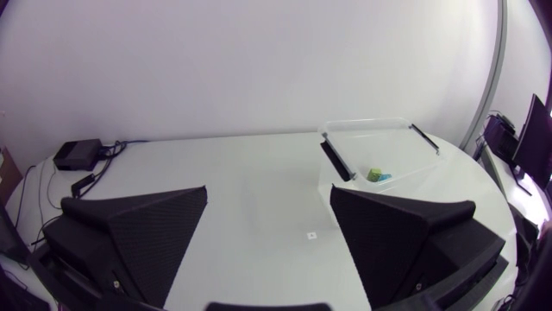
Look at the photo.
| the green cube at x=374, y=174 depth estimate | 18.8 inches. |
